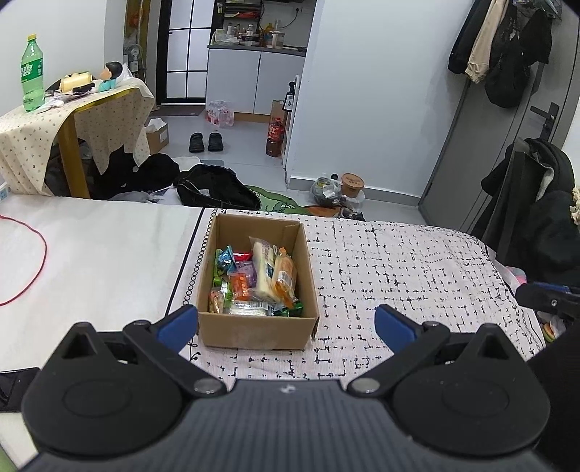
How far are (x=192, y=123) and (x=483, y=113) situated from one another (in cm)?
235.4

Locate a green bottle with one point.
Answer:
[31,73]

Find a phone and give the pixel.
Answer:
[14,386]

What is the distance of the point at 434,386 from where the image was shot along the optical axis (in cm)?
5.3

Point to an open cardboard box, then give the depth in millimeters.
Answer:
[253, 332], 338 millimeters

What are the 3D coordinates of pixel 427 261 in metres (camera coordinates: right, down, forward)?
(0.334, 0.045, 0.577)

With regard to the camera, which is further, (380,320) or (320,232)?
(320,232)

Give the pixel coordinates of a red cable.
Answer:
[45,250]

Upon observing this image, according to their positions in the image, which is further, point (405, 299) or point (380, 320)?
point (405, 299)

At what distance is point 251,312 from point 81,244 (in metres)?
0.420

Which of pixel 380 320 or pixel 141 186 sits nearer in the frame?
pixel 380 320

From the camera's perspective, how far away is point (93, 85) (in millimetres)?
551

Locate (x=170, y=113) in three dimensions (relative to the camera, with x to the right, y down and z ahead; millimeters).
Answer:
(-1255, -1389, 2490)

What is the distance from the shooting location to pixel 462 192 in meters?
1.285

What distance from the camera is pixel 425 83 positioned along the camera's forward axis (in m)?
1.179

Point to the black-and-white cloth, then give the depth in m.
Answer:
(398, 261), 0.567 m

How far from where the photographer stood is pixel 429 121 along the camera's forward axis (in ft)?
4.388

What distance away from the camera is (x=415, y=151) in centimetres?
147.9

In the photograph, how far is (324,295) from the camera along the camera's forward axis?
0.482 meters

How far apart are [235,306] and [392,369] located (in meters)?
0.339

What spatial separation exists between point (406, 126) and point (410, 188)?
449mm

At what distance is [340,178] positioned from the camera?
1.625 meters
